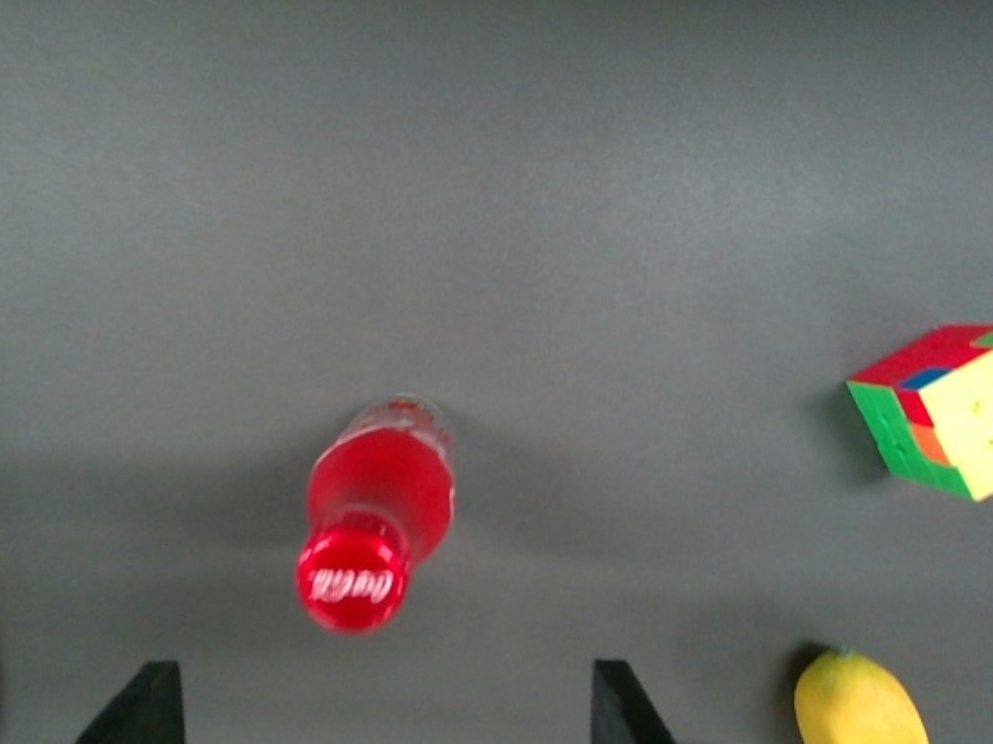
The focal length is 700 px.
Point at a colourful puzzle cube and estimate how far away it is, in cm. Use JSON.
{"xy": [923, 398], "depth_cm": 29.3}
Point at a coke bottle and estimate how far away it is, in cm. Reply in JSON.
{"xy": [381, 492], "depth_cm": 20.0}
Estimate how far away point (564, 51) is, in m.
0.321
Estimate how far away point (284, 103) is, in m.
0.325
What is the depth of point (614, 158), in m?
0.328
